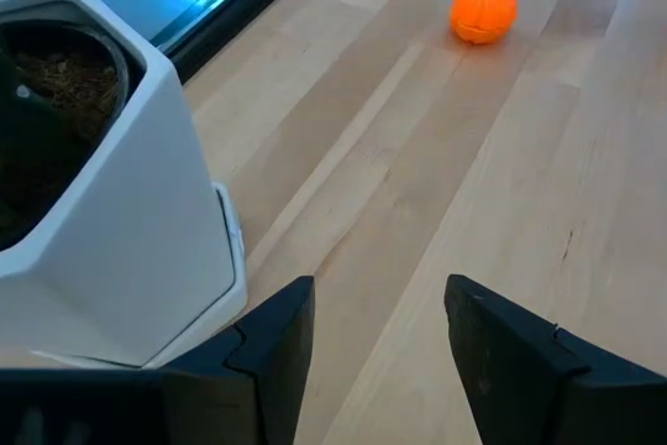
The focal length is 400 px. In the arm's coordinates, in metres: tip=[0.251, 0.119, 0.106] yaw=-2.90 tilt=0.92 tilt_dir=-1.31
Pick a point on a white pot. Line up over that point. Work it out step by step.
White pot: pixel (114, 288)
Where the gripper would land: (370, 385)
Offset right in the image ~ -0.087 m
Offset up in the image ~ 0.012 m
Image right, in the arm's axes = (cos(yaw), sin(yaw)) = (cos(-2.90), sin(-2.90)) = (-0.971, -0.239)
Image up, in the arm's axes = (-sin(yaw), cos(yaw)) = (0.239, -0.971)
Move = offset right * image right + offset up * image up = -0.087 * (-0.971, -0.239) + 0.012 * (0.239, -0.971) = (0.087, 0.009) m
Goal = tip + move = (0.251, 0.119) + (0.087, 0.009) = (0.338, 0.128) m
Distance to move = sqrt(0.087**2 + 0.009**2) = 0.087 m
Lined up before moving (within 0.02 m)? 0.087 >= 0.02, so no
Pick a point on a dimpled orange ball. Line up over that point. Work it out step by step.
Dimpled orange ball: pixel (482, 17)
Where the gripper would land: (370, 385)
Offset right in the image ~ 0.102 m
Offset up in the image ~ 0.272 m
Image right, in the arm's axes = (cos(yaw), sin(yaw)) = (cos(-2.90), sin(-2.90)) = (-0.971, -0.239)
Image up, in the arm's axes = (-sin(yaw), cos(yaw)) = (0.239, -0.971)
Move = offset right * image right + offset up * image up = 0.102 * (-0.971, -0.239) + 0.272 * (0.239, -0.971) = (-0.034, -0.288) m
Goal = tip + move = (0.251, 0.119) + (-0.034, -0.288) = (0.217, -0.169) m
Distance to move = sqrt((-0.034)**2 + (-0.288)**2) = 0.290 m
Lined up before moving (within 0.02 m)? 0.290 >= 0.02, so no
